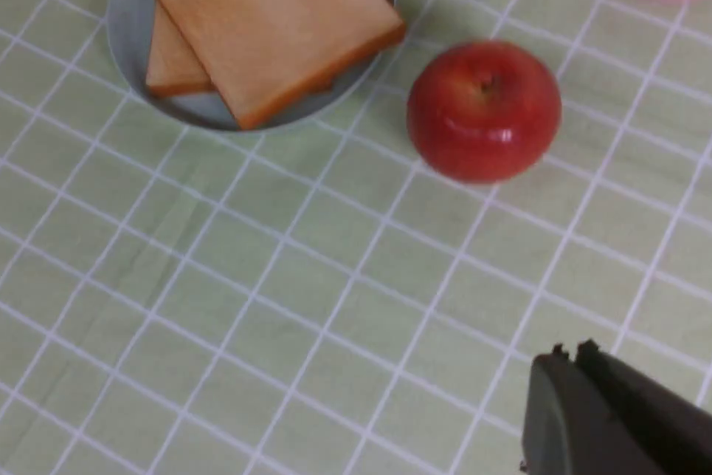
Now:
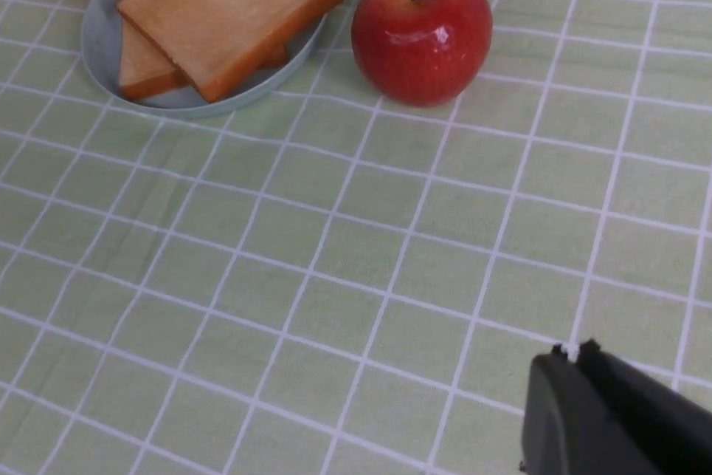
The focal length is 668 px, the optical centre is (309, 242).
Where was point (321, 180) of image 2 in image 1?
[348, 233]
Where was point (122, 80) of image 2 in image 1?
[150, 78]
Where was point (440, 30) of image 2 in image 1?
[506, 133]
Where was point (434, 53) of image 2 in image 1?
[495, 151]
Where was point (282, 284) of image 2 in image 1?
[294, 338]
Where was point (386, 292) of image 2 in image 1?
[398, 368]
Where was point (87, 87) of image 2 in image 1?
[108, 63]
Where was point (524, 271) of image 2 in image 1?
hidden
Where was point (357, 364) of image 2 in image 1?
[359, 437]
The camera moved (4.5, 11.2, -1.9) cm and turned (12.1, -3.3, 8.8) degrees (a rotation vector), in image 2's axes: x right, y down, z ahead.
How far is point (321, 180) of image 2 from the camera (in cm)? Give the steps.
In image 1: (348, 233)
Lens distortion: small
Without the rotation = (348, 233) rotated by (-12.1, 3.3, -8.8) degrees = (397, 367)
Shift in y = 367 - 180 = 187 px
Pixels from centre = 367 - 242 = 125 px
Depth = (focal length · move down - pixels from centre · move ahead) / shift = (668 · 11.2 - 125 · (-1.9)) / 187 = (7481.6 - (-237.5)) / 187 = 7719.1 / 187 = 41.3 cm
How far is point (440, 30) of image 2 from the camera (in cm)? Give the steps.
In image 1: (506, 133)
Lens distortion: small
Without the rotation = (506, 133) rotated by (-12.1, 3.3, -8.8) degrees = (537, 242)
Shift in y = 242 - 30 = 212 px
Pixels from centre = 242 - 242 = 0 px
Depth = (focal length · move down - pixels from centre · move ahead) / shift = (668 · 11.2 - 0 · (-1.9)) / 212 = (7481.6 - 0) / 212 = 7481.6 / 212 = 35.3 cm
